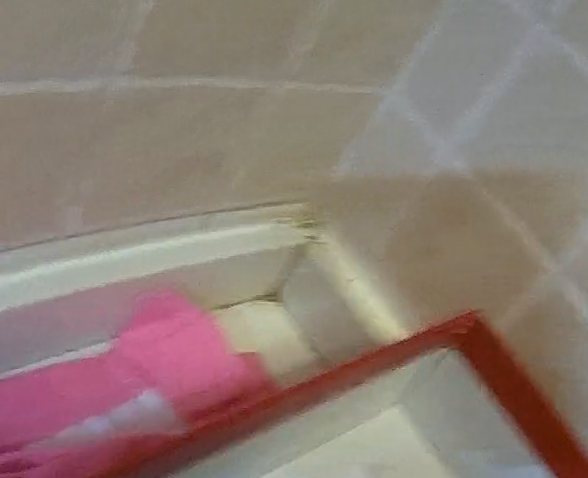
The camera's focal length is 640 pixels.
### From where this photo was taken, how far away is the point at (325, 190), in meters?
Roughly 0.341 meters.

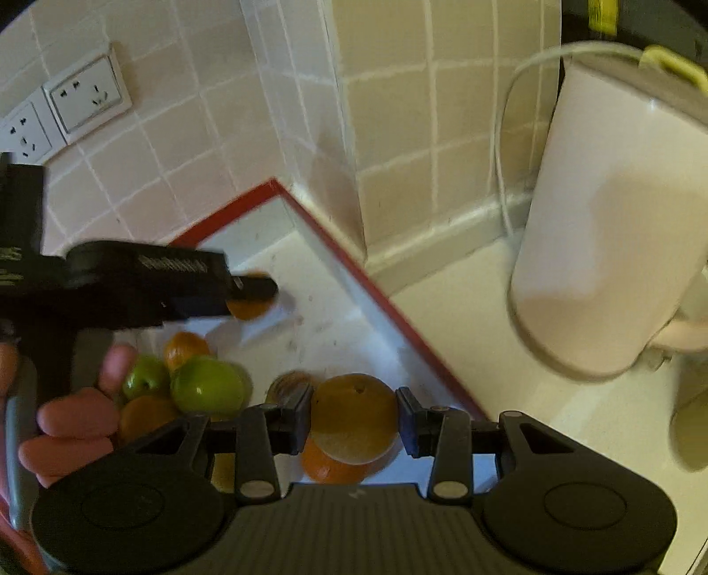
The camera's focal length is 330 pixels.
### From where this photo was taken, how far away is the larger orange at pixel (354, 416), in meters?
Roughly 0.121 meters.

